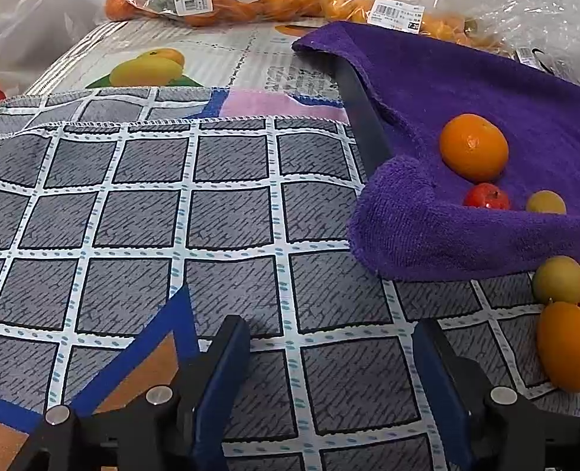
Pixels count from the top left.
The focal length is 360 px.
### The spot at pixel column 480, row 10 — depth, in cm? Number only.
32.1

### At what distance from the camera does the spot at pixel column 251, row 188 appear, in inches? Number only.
6.7

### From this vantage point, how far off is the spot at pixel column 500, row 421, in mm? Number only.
62

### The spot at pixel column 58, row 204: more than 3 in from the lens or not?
Yes

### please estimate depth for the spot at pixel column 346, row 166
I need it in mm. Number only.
184

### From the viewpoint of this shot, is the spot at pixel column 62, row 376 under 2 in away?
No

